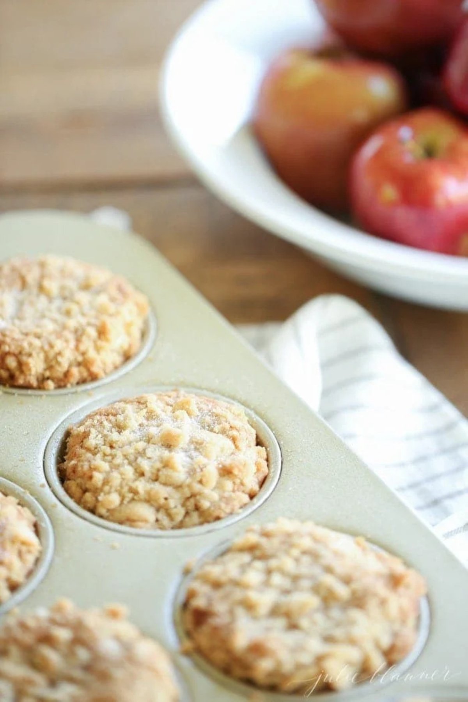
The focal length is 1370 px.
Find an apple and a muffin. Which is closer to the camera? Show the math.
Apple: at (322, 117), depth ≈ 59.4 cm
Muffin: at (302, 609), depth ≈ 38.1 cm
Compare the depths: 38.1 < 59.4
Closer to the camera: muffin
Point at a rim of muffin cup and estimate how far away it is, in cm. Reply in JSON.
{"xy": [197, 530], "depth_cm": 41.4}
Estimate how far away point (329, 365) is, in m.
0.53
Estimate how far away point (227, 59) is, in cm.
67.3
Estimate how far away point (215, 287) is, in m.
0.61
